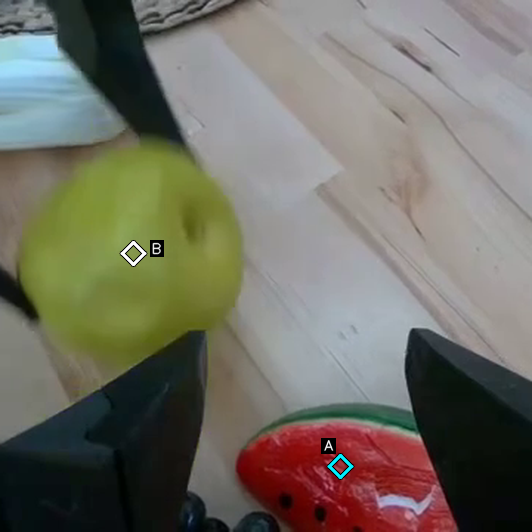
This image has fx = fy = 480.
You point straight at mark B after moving 0.049 m to the left and 0.010 m up.
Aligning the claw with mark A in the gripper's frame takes 0.016 m to the right and 0.071 m down.
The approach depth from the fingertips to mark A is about 0.040 m.
